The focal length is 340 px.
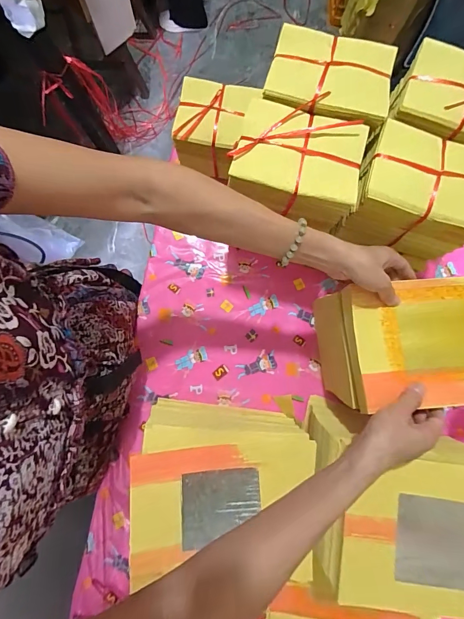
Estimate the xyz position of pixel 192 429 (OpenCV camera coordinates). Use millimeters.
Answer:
(-54, 159, 516)

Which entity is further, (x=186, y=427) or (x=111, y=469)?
(x=111, y=469)

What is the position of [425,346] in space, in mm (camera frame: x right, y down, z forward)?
(254, 41, 455)

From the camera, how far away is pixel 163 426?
0.511 m

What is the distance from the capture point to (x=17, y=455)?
0.270 meters

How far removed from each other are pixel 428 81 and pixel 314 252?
0.300 metres

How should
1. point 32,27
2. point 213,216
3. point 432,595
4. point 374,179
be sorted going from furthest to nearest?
1. point 32,27
2. point 432,595
3. point 374,179
4. point 213,216

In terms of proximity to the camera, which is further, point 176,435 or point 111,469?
point 111,469

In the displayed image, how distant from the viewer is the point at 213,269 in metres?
0.665

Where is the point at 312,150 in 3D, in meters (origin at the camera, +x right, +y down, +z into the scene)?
(0.103, -0.206, 0.404)

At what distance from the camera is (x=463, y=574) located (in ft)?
1.500

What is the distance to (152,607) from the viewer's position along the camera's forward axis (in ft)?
1.061

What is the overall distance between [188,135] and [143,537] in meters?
0.587

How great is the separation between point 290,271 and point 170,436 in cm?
35.4

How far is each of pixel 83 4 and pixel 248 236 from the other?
1.154m

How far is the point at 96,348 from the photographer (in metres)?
0.465

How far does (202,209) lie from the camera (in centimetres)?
33.8

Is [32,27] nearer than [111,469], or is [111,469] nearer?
[111,469]

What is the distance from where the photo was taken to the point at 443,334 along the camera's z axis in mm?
456

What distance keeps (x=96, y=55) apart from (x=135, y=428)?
148.0 centimetres

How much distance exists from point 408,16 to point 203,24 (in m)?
0.991

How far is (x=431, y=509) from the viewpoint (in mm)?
464

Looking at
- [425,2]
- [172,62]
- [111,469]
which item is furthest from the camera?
[172,62]
